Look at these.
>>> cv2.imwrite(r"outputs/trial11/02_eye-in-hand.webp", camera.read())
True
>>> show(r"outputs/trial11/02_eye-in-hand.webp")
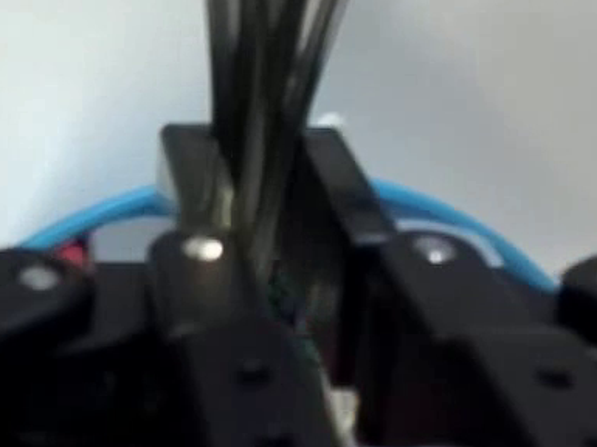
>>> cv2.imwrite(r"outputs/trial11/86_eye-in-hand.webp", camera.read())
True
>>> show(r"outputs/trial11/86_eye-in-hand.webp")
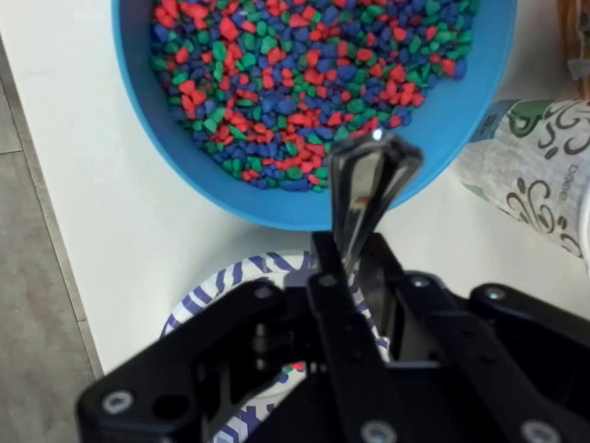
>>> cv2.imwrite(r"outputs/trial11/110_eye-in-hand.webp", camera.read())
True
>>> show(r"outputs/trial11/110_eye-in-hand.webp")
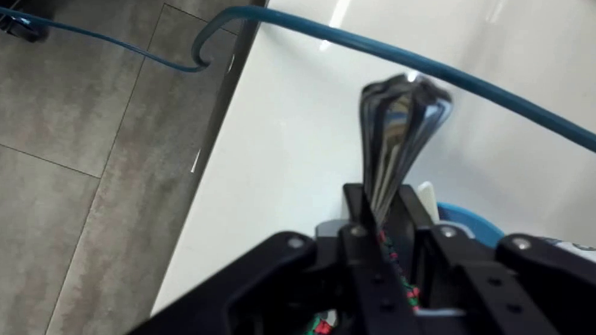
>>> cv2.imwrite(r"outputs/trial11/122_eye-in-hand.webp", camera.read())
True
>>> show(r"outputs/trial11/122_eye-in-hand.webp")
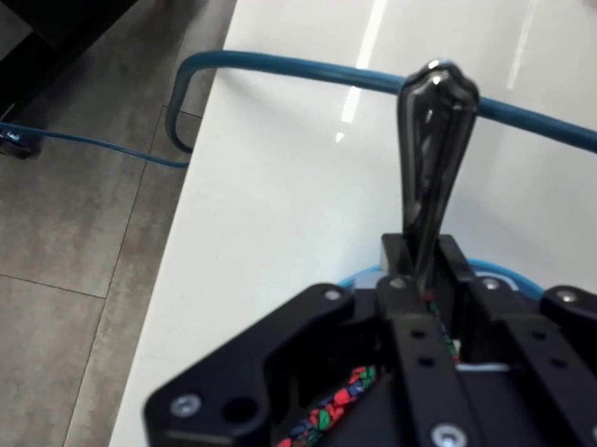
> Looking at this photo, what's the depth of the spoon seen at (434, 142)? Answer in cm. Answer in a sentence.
Relative to the camera, the spoon seen at (434, 142) sits at a depth of 14.0 centimetres.
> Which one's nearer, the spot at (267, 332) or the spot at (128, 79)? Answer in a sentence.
Comparing the spot at (267, 332) with the spot at (128, 79), the nearer to the camera is the spot at (267, 332).
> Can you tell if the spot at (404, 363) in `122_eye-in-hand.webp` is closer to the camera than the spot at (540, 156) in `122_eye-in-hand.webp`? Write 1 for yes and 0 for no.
1
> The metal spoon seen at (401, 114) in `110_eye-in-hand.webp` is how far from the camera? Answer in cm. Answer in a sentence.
Looking through the camera, the metal spoon seen at (401, 114) in `110_eye-in-hand.webp` is about 14.4 centimetres away.
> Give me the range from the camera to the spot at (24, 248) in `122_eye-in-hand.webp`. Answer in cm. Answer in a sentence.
The spot at (24, 248) in `122_eye-in-hand.webp` sits 105.8 centimetres from the camera.
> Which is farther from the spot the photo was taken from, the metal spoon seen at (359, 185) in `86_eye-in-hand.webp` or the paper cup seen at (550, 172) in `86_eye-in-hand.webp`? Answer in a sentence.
As for the metal spoon seen at (359, 185) in `86_eye-in-hand.webp` and the paper cup seen at (550, 172) in `86_eye-in-hand.webp`, the farther away is the paper cup.
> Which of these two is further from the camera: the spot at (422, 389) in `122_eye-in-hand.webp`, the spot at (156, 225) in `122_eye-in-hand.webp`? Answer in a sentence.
Between the spot at (422, 389) in `122_eye-in-hand.webp` and the spot at (156, 225) in `122_eye-in-hand.webp`, the object deeper in the scene is the spot at (156, 225) in `122_eye-in-hand.webp`.
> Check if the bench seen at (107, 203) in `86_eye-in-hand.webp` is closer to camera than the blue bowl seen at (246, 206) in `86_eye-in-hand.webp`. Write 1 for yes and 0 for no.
0
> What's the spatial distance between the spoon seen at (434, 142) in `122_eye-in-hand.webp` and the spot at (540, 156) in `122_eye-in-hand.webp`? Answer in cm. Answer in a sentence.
The straight-line distance between the spoon seen at (434, 142) in `122_eye-in-hand.webp` and the spot at (540, 156) in `122_eye-in-hand.webp` is 15.9 centimetres.
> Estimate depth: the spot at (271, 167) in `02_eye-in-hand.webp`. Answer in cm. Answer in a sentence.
The z-distance from the camera to the spot at (271, 167) in `02_eye-in-hand.webp` is 15.8 centimetres.
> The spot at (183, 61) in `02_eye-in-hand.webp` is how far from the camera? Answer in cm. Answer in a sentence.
The spot at (183, 61) in `02_eye-in-hand.webp` lies at roughly 26.2 centimetres from the camera.
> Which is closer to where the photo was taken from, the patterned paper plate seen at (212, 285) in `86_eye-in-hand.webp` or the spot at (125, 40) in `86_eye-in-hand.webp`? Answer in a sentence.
In the depth comparison of the patterned paper plate seen at (212, 285) in `86_eye-in-hand.webp` and the spot at (125, 40) in `86_eye-in-hand.webp`, the closer one is the spot at (125, 40) in `86_eye-in-hand.webp`.
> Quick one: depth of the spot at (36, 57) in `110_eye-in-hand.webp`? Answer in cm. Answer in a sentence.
The camera is separated from the spot at (36, 57) in `110_eye-in-hand.webp` by 104.1 centimetres.
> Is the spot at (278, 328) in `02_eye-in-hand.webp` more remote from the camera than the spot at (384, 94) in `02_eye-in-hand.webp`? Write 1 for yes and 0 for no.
0
